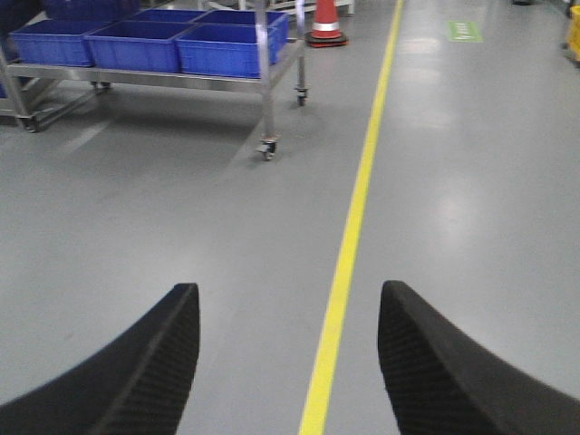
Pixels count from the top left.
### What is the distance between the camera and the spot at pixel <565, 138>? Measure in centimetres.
Around 254.2 centimetres

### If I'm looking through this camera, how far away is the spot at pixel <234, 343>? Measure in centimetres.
Around 140.1 centimetres

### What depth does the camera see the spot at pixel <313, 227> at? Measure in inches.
Around 72.0 inches

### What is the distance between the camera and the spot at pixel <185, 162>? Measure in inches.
Around 88.2 inches

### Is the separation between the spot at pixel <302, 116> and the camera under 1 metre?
No

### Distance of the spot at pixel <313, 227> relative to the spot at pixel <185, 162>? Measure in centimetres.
Around 79.7 centimetres

